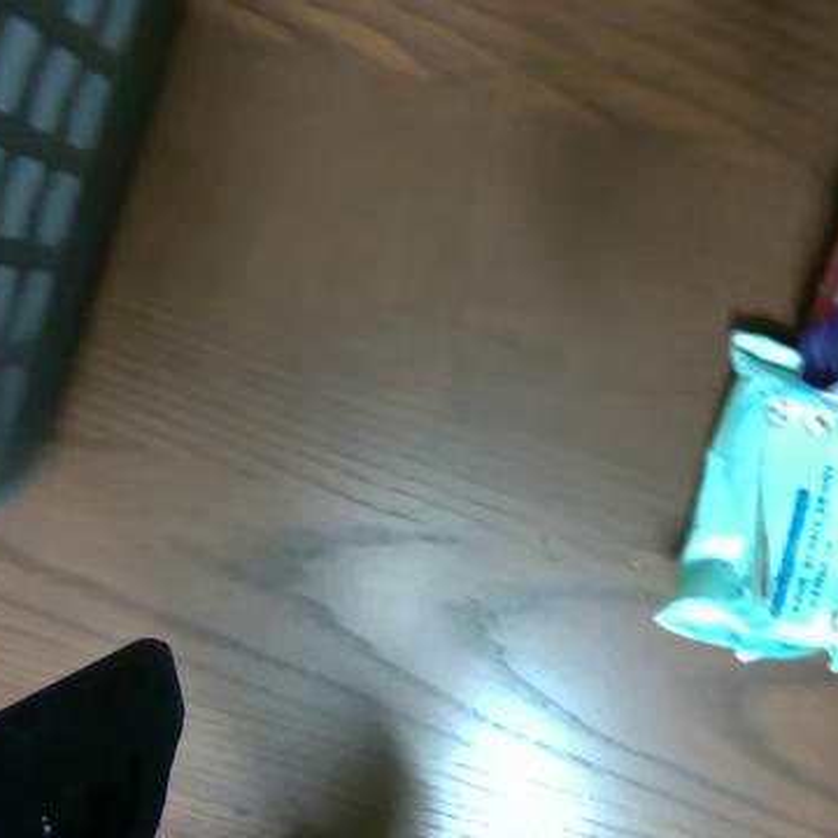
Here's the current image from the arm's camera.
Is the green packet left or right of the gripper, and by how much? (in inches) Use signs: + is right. +4
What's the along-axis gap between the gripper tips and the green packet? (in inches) 7
